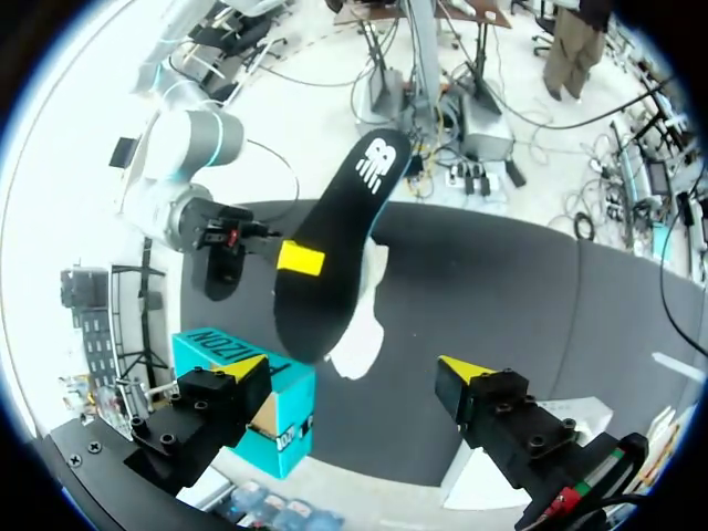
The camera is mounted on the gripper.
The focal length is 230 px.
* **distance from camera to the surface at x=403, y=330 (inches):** 18.1
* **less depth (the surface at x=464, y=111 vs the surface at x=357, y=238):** surface at x=357, y=238
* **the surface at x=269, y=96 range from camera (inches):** 65.4
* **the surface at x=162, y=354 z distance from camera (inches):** 81.5
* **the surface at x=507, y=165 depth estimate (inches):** 39.5
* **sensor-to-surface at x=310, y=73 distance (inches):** 60.6
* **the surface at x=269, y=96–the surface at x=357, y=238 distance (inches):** 92.1
